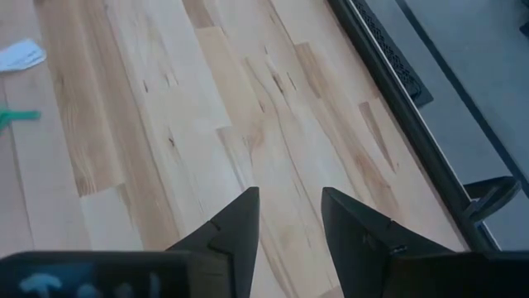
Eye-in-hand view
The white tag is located 370 mm from the end effector's fingertips.
